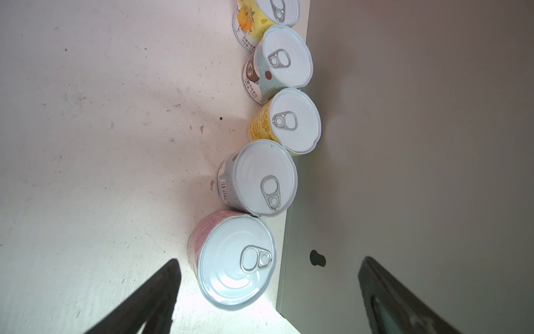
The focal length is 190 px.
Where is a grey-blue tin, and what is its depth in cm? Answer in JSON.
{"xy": [261, 177], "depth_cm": 19.1}
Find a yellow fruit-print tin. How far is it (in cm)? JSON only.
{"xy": [274, 11], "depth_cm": 22.9}
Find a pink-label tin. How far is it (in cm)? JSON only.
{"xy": [234, 260], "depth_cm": 16.5}
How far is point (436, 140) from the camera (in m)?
0.135
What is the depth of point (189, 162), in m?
0.214
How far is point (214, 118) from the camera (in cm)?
23.5
